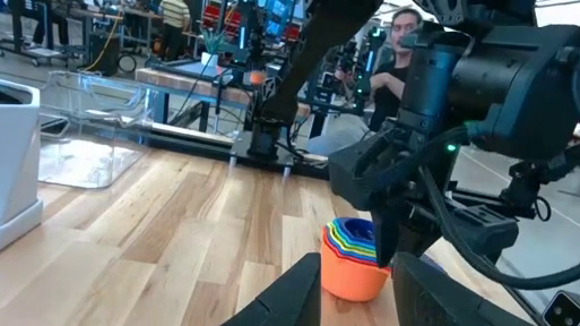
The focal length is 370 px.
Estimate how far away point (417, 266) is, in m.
0.095
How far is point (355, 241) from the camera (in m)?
0.381
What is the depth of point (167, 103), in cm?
188.2
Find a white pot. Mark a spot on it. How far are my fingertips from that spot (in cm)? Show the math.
Where the fingertips would meet: pixel (362, 271), depth: about 11.0 cm
White pot: pixel (2, 205), depth: about 33.2 cm
Forward = object depth - fingertip depth = 33.2 - 11.0 = 22.2 cm
Right of the fingertips: about -30.8 cm
Down from the fingertips: about -2.0 cm
Distance = sqrt(forward^2 + right^2 + down^2) = sqrt(22.2^2 + (-30.8)^2 + (-2.0)^2) = 38.0 cm
